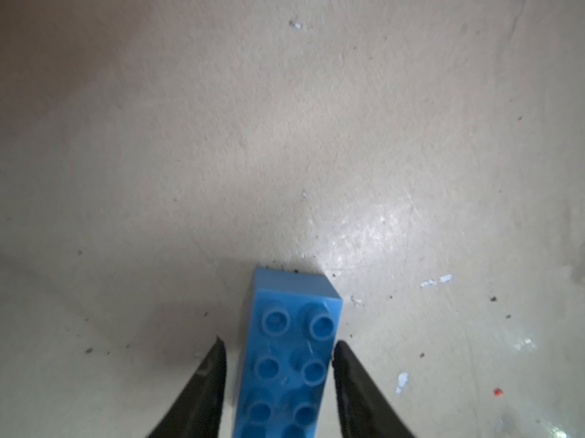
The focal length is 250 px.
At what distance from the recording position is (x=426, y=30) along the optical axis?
0.305 ft

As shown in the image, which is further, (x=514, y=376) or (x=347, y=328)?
(x=514, y=376)

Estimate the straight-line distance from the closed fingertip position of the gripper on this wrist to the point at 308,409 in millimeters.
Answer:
21

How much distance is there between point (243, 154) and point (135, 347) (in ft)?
0.279

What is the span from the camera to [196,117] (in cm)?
8.6

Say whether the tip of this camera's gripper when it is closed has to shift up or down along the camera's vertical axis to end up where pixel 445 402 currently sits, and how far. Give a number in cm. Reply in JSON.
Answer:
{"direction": "down", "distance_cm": 3.8}

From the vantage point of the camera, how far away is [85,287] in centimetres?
9.1

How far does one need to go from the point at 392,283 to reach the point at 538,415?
0.117 metres

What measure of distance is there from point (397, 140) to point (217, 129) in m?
0.071

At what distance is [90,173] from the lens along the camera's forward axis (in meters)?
0.084

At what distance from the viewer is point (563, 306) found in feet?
0.424

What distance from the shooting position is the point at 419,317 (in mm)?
117

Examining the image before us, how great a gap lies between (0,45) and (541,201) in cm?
21.6

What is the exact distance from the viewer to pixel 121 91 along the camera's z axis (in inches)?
3.19

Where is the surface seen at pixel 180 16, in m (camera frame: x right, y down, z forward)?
(-0.038, -0.064, 0.080)

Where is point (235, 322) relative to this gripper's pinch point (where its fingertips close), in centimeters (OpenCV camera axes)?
(-2.0, -0.8, 0.7)

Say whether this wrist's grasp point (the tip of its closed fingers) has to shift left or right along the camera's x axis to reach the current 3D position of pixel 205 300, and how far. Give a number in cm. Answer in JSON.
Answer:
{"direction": "left", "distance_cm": 3.2}

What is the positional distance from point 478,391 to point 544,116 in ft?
0.413

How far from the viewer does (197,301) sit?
9.9cm

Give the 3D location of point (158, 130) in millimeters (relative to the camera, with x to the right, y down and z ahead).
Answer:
(-48, -30, 85)

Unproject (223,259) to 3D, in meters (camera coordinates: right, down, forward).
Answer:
(-0.028, 0.015, 0.097)

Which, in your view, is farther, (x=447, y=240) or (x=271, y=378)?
(x=447, y=240)

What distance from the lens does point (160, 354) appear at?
0.330 ft

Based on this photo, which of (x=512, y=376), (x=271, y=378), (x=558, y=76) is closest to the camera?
(x=271, y=378)

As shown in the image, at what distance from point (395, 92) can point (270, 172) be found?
0.057m

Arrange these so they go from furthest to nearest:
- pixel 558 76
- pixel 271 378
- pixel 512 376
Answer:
pixel 512 376
pixel 558 76
pixel 271 378

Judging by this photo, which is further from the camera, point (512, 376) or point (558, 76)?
point (512, 376)
